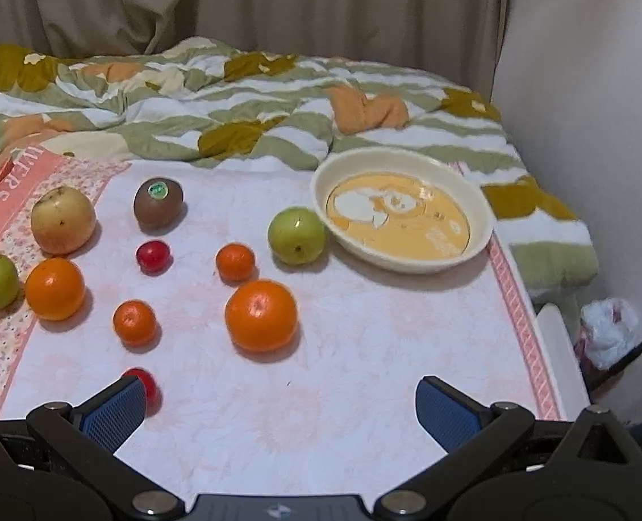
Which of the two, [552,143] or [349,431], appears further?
[552,143]

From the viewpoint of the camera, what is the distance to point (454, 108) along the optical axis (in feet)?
3.653

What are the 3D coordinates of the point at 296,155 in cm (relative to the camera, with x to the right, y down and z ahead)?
(-4.6, -20.8, 81.9)

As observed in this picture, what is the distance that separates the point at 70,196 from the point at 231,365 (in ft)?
0.789

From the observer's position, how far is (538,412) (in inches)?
12.02

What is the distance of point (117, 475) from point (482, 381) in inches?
12.98

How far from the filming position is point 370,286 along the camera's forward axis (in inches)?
15.67

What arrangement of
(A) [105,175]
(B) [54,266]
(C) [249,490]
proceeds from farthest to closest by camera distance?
(A) [105,175] > (B) [54,266] > (C) [249,490]

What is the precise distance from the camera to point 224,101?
1.039 metres

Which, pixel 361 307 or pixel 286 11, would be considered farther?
pixel 286 11

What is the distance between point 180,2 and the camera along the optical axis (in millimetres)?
1232

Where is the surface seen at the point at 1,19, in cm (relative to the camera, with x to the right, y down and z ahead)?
(-119.5, -97.3, 109.0)

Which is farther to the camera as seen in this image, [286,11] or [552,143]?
[286,11]

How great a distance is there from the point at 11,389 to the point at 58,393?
1.97 inches

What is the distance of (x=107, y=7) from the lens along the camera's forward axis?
1.158 meters

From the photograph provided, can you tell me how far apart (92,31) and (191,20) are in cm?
36.4

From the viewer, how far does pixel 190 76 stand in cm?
111.6

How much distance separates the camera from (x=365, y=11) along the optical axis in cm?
133.1

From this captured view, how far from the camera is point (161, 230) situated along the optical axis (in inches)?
16.82

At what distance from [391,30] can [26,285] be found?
148.5cm

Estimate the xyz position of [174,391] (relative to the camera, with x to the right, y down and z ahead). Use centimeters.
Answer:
(-11.2, 10.1, 30.2)

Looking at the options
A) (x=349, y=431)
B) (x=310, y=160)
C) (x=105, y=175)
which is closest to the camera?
(x=349, y=431)

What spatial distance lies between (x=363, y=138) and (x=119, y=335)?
79.3 cm
